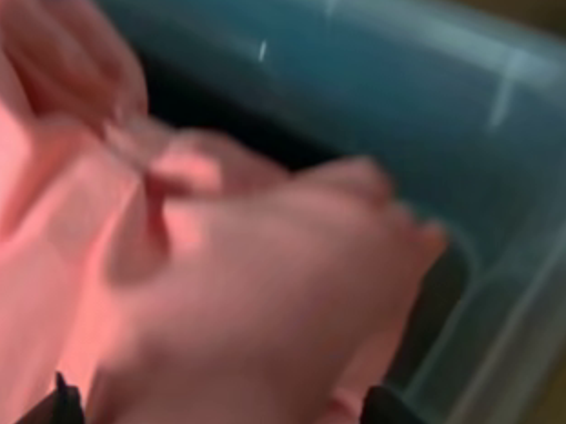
[request] What's the length of the vector from the point at (519, 20) to the point at (555, 381)?
[A] 14.8 centimeters
[B] 25.8 centimeters
[reply] A
[request] Do you think the point at (519, 20) or the point at (555, 381) is closer to the camera?
[A] the point at (555, 381)
[B] the point at (519, 20)
[reply] A
[request] Guess how far the point at (501, 377) is from the lens.
[A] 2.9 centimeters
[B] 11.6 centimeters
[C] 5.8 centimeters
[D] 23.1 centimeters
[reply] D
[request] Compute the depth of the point at (535, 26) in camera coordinates.
[A] 26.0 centimeters
[B] 92.1 centimeters
[C] 48.9 centimeters
[reply] A
[request] Next, the distance between the point at (501, 377) and the point at (434, 348).
[A] 5.1 centimeters
[B] 2.6 centimeters
[C] 9.8 centimeters
[D] 19.1 centimeters
[reply] B
[request] Depth to the point at (434, 348), please.
[A] 6.0 centimeters
[B] 11.9 centimeters
[C] 23.6 centimeters
[D] 3.0 centimeters
[reply] C
[request] Report the depth value at the point at (461, 297).
[A] 10.9 centimeters
[B] 23.7 centimeters
[reply] B
